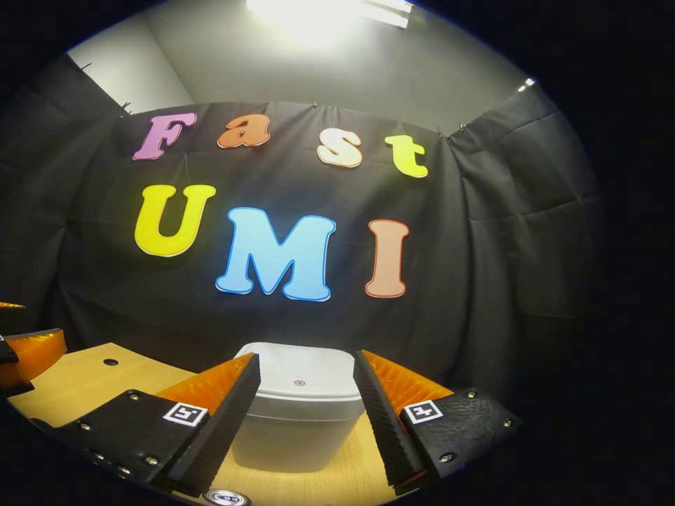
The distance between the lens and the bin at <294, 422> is 17.5 centimeters.
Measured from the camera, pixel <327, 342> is 65.1 centimeters away.
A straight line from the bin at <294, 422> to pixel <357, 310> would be 52.8 centimeters long.
